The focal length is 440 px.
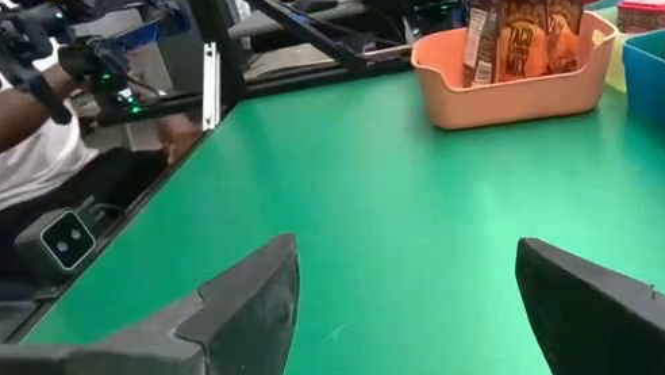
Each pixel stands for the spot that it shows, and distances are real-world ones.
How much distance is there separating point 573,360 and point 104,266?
16.69 inches

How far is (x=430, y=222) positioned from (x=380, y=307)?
8.9 cm

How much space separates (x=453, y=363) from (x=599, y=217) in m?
0.15

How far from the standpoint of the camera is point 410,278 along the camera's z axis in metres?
0.30

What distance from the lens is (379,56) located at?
730mm

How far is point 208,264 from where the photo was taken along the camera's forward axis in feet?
1.25

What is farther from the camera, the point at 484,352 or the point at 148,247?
the point at 148,247

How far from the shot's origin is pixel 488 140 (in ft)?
1.41

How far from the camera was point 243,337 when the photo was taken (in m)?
0.07

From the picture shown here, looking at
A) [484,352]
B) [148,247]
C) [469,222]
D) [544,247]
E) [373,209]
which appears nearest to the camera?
[544,247]

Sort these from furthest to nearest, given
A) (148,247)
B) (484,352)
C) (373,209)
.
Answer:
(148,247), (373,209), (484,352)

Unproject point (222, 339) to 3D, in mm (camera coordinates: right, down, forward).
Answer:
(-15, 21, 64)

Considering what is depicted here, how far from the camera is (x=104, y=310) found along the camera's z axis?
0.37 metres

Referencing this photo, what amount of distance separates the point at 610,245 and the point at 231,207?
1.091ft

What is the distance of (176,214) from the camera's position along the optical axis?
46.7cm

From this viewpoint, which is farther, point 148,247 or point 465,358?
point 148,247

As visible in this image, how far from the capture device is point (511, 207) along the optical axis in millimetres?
332

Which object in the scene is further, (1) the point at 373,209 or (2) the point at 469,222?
(1) the point at 373,209

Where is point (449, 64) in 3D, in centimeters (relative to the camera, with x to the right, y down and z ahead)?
(15.2, -16.0, 55.5)

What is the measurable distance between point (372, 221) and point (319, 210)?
0.06m

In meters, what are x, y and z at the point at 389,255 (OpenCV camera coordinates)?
(0.044, 0.050, 0.328)

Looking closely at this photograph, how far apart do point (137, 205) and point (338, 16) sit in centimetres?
80.4

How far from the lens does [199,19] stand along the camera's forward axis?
2.662 feet
